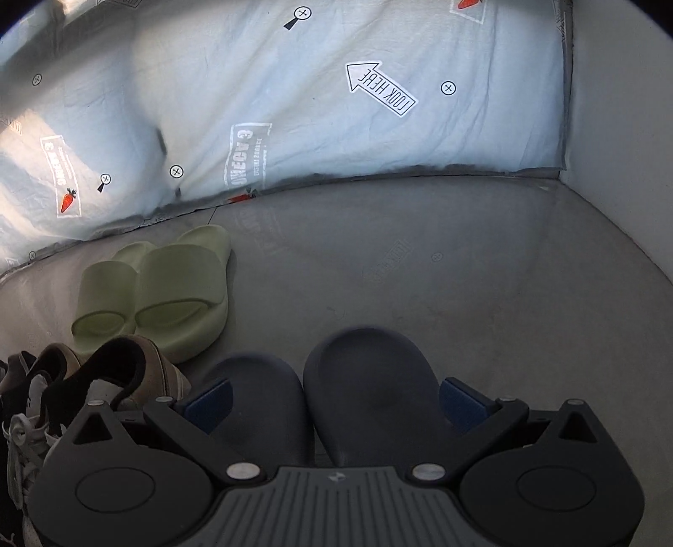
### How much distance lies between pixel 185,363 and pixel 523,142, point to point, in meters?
The Euclidean distance from pixel 185,363 to pixel 523,142 measures 0.718 meters.

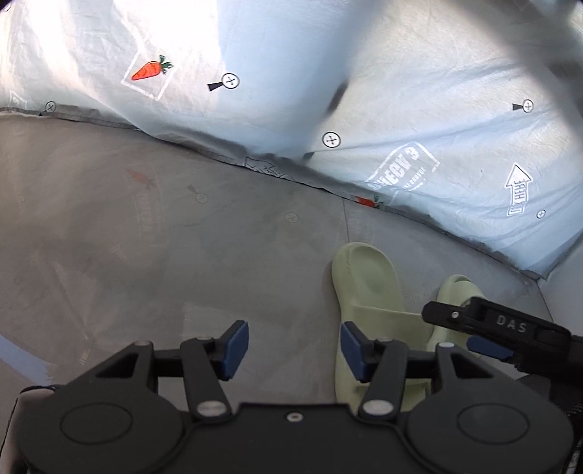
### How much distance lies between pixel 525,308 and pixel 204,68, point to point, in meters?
The Euclidean distance from pixel 525,308 to pixel 204,68 measures 0.877 meters.

